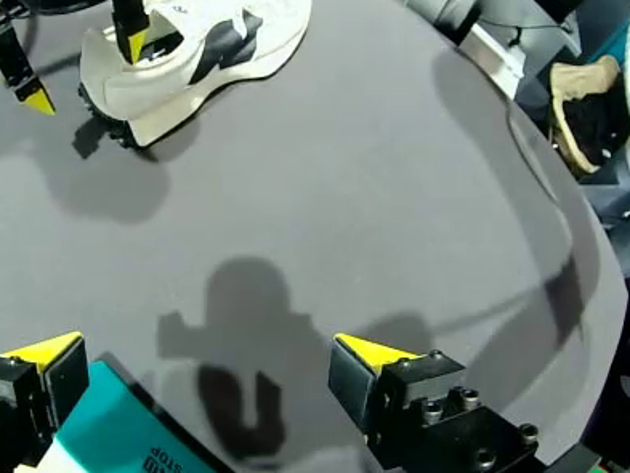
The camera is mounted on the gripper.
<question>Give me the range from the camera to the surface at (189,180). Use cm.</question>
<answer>29 centimeters</answer>
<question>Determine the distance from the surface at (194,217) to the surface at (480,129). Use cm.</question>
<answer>38 centimeters</answer>
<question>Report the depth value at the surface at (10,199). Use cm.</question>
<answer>24 centimeters</answer>
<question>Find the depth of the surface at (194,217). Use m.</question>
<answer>0.29 meters</answer>
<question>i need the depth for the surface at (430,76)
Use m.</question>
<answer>0.41 meters</answer>
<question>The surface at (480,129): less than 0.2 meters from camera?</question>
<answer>No</answer>
